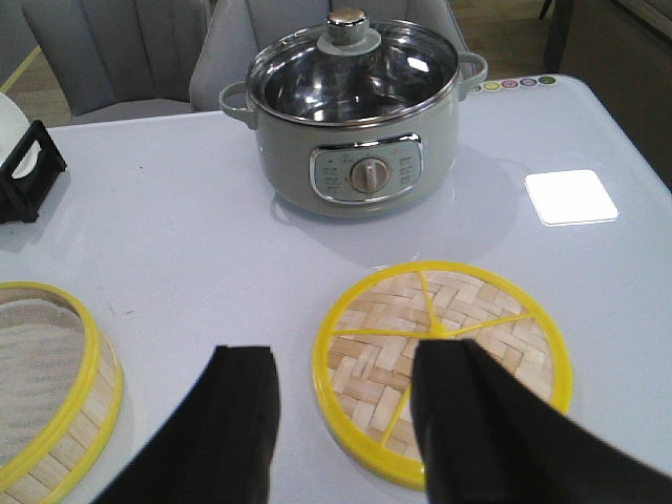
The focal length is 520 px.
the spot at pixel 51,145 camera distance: 71.7 cm
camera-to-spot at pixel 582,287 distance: 51.9 cm
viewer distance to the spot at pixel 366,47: 55.6 cm
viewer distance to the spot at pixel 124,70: 146.1 cm
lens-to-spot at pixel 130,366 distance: 49.7 cm
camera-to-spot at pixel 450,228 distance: 59.5 cm
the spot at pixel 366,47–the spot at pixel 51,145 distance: 45.9 cm
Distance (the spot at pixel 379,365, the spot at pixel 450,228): 21.9 cm
